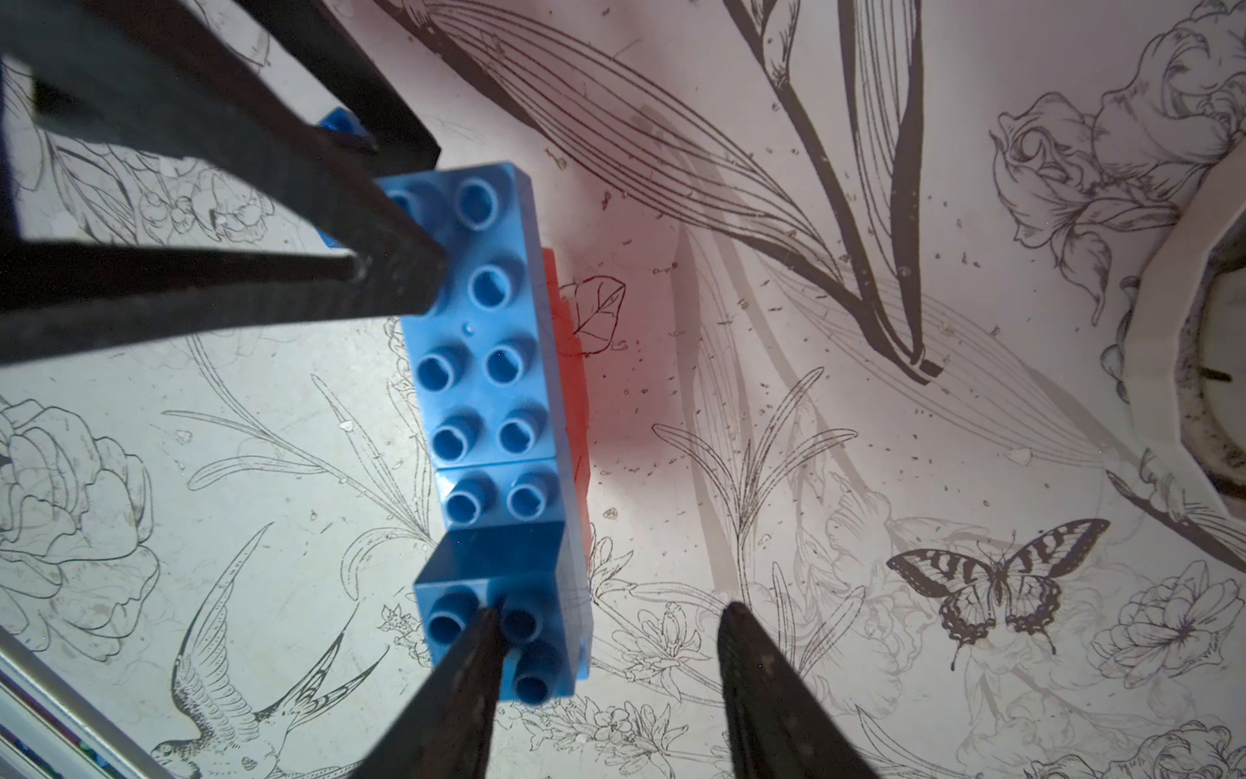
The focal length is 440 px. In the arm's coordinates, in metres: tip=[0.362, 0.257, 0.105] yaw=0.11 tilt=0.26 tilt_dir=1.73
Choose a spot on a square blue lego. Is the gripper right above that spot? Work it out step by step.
Square blue lego: pixel (508, 566)
Where the gripper would land: (619, 458)
Gap right in the picture ≈ -0.024 m
Gap up in the picture ≈ 0.013 m (as if seen from straight overhead; perspective puts the point's pixel below the landing spot)
Picture right, in the arm's axes = (cos(yaw), sin(yaw)) = (cos(0.11), sin(0.11)) = (0.994, 0.110)
Picture up, in the arm's axes = (-sin(yaw), cos(yaw)) = (-0.110, 0.994)
Move = gap right × picture right + gap up × picture up = -0.024 × (0.994, 0.110) + 0.013 × (-0.110, 0.994) = (-0.025, 0.010) m
New position = tip + move = (0.362, 0.257) + (-0.025, 0.010) = (0.337, 0.267) m
Distance to move = √((-0.025)² + 0.010²) = 0.027 m
Lined up (within 0.02 m)? 0.027 ≥ 0.02, so no
